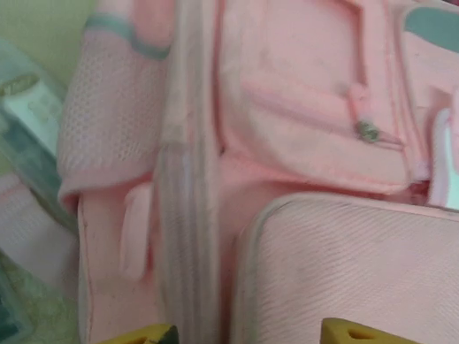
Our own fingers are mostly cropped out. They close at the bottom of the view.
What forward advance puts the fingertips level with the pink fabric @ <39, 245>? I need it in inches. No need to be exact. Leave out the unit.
3
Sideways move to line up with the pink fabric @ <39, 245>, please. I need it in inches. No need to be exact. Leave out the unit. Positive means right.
-4
